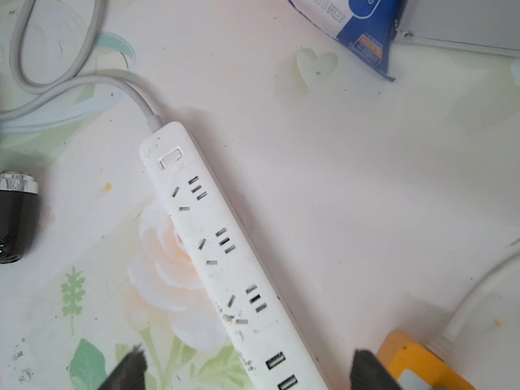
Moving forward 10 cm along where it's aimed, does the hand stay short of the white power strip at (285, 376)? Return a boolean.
False
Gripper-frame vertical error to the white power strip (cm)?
Jog 11.5 cm down.
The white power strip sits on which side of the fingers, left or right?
Right.
